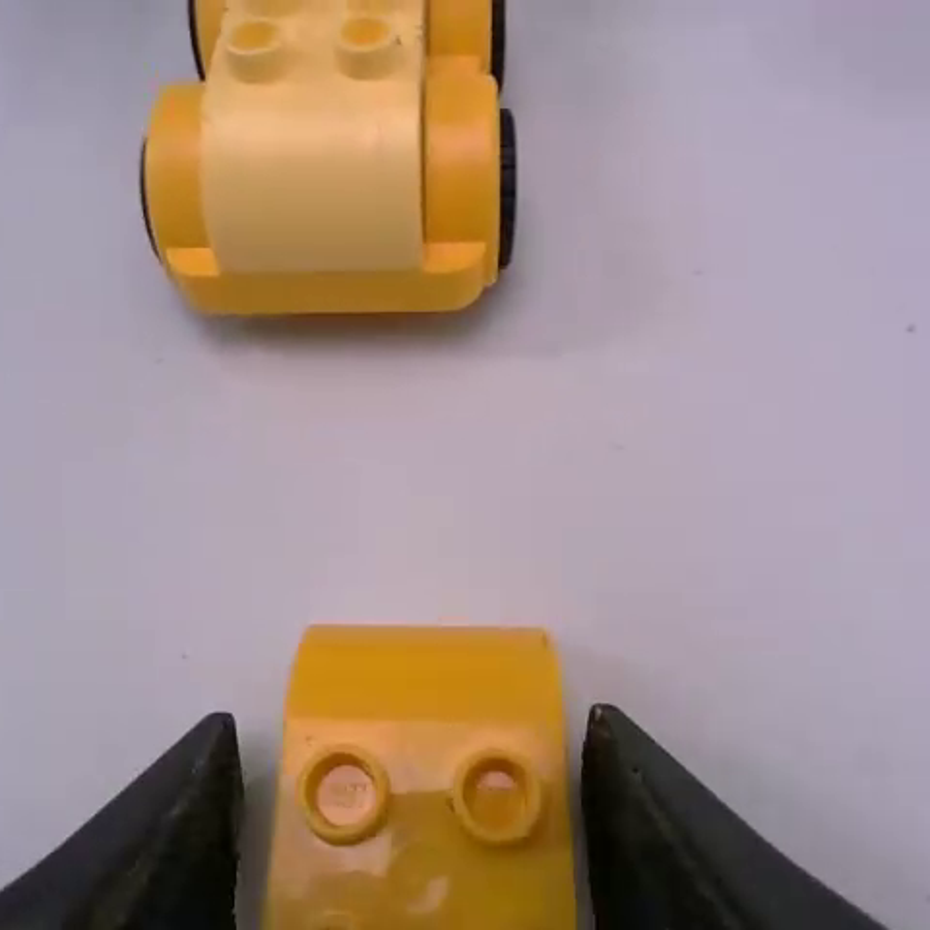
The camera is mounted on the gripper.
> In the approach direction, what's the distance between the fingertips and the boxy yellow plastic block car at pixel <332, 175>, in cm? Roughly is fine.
5
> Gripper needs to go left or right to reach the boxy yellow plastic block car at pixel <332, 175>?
left
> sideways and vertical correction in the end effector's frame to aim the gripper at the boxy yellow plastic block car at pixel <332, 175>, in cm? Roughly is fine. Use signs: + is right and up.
[-1, 6]
